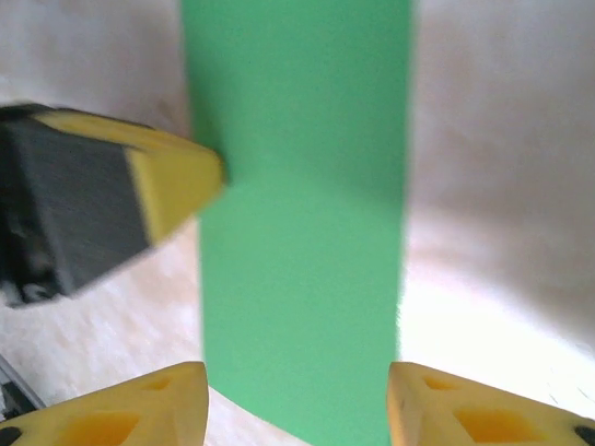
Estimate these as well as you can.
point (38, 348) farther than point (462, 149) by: 28 cm
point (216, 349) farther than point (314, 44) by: 7 cm
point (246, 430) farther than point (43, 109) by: 4 cm
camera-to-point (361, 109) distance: 13 cm
